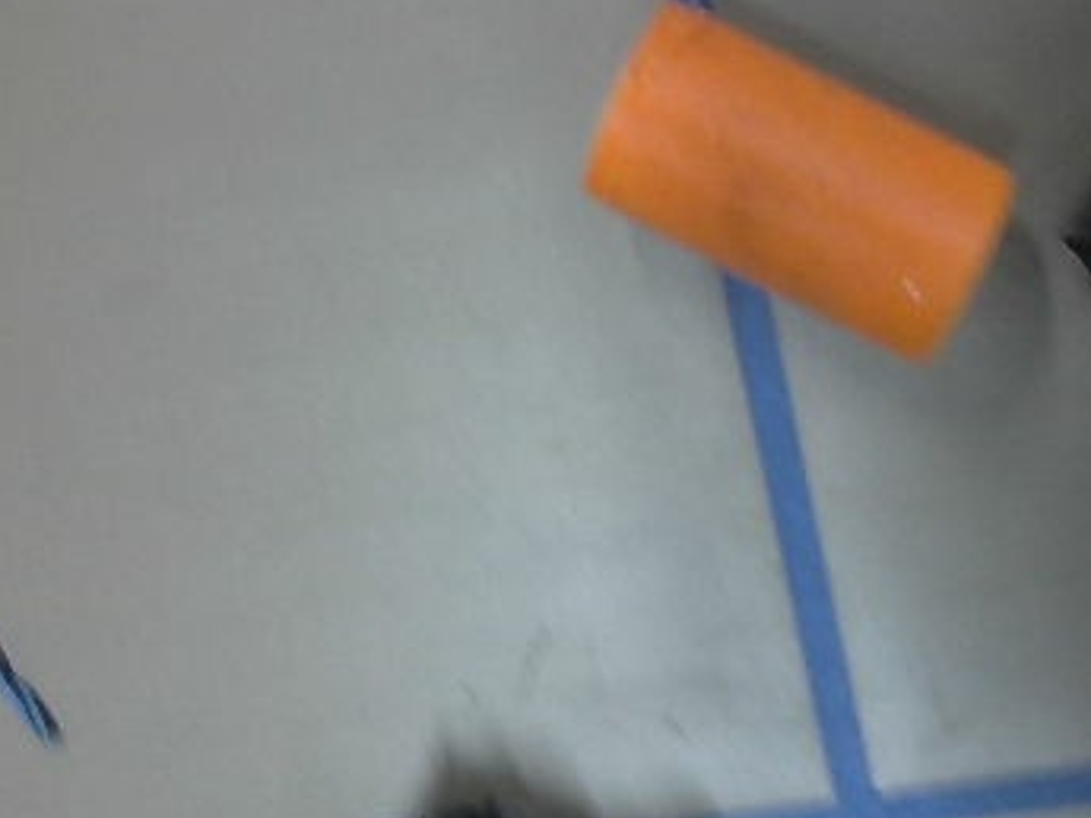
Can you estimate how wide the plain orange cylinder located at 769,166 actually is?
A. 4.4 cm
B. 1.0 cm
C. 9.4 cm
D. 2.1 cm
A. 4.4 cm
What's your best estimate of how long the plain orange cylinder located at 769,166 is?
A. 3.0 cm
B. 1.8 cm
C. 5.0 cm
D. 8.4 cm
D. 8.4 cm
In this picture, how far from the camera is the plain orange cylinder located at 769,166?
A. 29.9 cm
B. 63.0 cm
A. 29.9 cm
